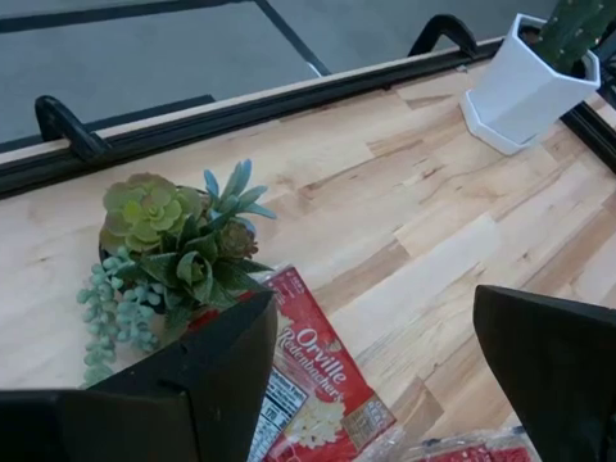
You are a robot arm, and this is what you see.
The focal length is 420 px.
What's the length of the vector from the point at x=294, y=216 to the bag located at x=312, y=377?
Answer: around 16.5 cm
What's the length of the vector from the point at x=493, y=229 to the point at x=26, y=177?
Answer: around 48.6 cm
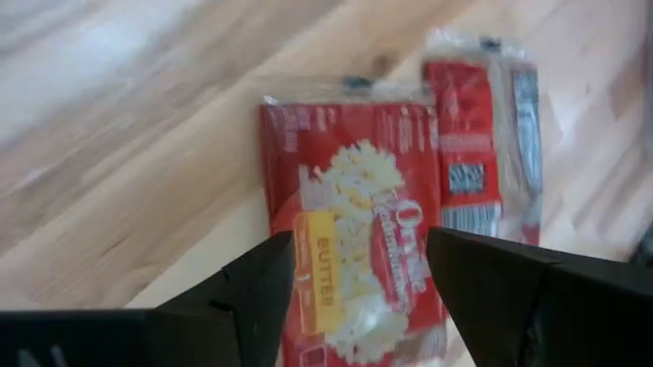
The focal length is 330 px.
What's the length of the vector from the point at x=283, y=263 to the point at x=272, y=283?
Answer: around 0.9 cm
What's the length of the vector from the point at x=261, y=231 to the point at x=463, y=18?
Answer: around 17.6 cm
